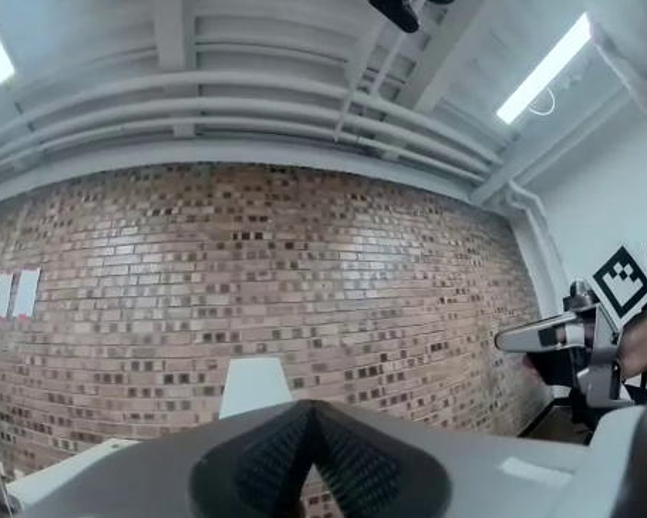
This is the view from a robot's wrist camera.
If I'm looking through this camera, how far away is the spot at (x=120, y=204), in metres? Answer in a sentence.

The estimated depth of the spot at (x=120, y=204) from the camera is 0.992 metres.

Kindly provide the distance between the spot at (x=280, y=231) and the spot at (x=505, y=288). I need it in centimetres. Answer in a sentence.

The Euclidean distance from the spot at (x=280, y=231) to the spot at (x=505, y=288) measures 211.3 centimetres.

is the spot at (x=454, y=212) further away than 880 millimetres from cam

Yes

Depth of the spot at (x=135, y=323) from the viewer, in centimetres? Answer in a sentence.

The estimated depth of the spot at (x=135, y=323) from the camera is 76.4 centimetres.

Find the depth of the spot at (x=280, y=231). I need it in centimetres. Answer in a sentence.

The range from the camera to the spot at (x=280, y=231) is 122.4 centimetres.

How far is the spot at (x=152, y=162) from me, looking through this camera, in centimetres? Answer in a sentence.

The spot at (x=152, y=162) appears at a camera distance of 117.8 centimetres.

